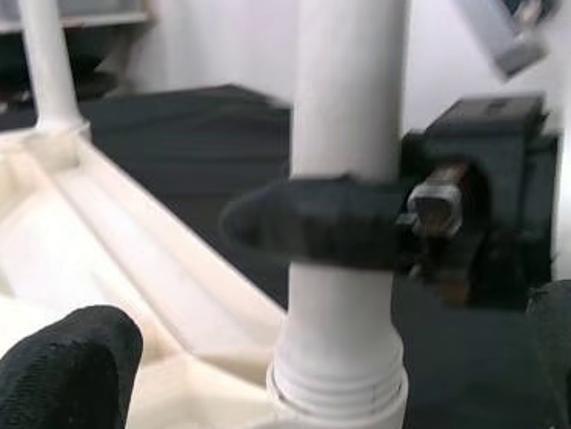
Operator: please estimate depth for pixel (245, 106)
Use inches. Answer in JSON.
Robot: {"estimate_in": 32.5}
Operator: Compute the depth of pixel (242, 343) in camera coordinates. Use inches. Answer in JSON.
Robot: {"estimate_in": 10.7}
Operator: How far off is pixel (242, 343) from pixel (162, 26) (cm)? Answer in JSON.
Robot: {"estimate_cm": 82.4}
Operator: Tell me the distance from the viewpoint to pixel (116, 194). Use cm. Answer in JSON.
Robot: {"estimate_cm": 42.4}
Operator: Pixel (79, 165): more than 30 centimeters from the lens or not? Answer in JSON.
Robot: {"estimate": true}
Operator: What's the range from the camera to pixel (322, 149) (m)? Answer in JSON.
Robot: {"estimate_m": 0.175}
